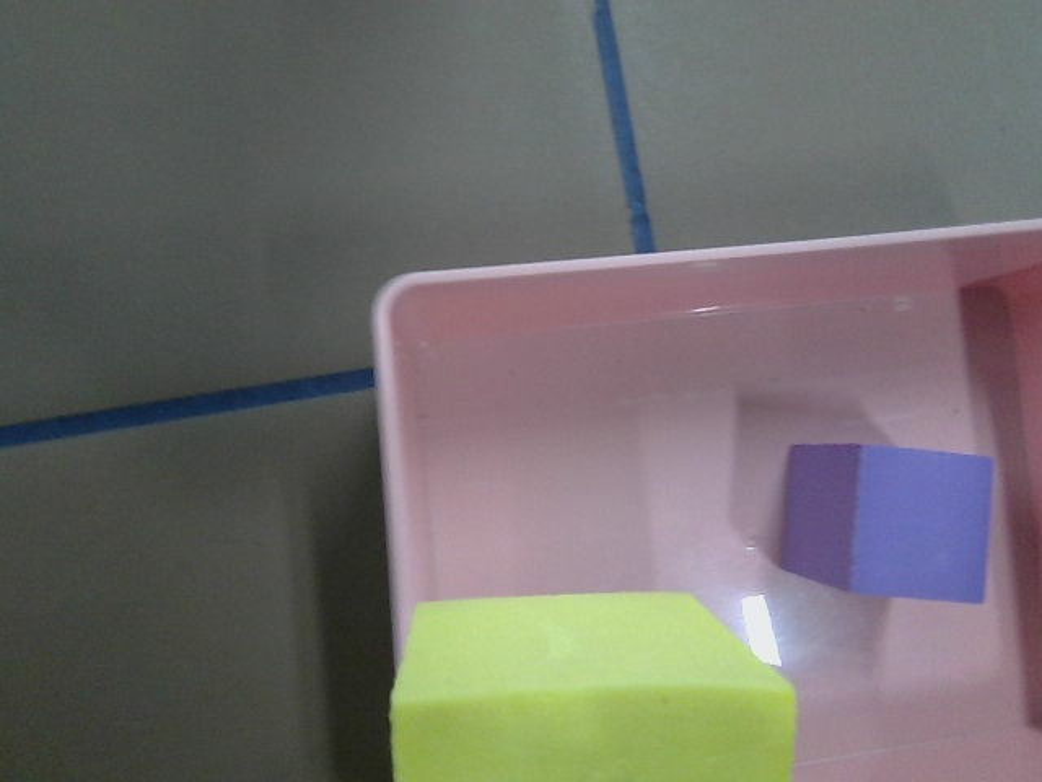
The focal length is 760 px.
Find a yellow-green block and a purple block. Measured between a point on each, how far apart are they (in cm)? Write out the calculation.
Yellow-green block: pixel (586, 693), depth: about 13.4 cm
Purple block: pixel (896, 522), depth: about 31.6 cm
Difference in the image plane: about 14.5 cm
Depth difference = 31.6 - 13.4 = 18.2 cm
Total distance = sqrt(difference in the image plane^2 + depth difference^2) = sqrt(14.5^2 + 18.2^2) = 23.3 cm
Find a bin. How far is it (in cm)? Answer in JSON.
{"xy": [409, 491], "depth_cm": 28.3}
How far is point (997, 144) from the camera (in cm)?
40.0
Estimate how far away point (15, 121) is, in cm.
34.4
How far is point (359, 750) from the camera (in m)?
0.346
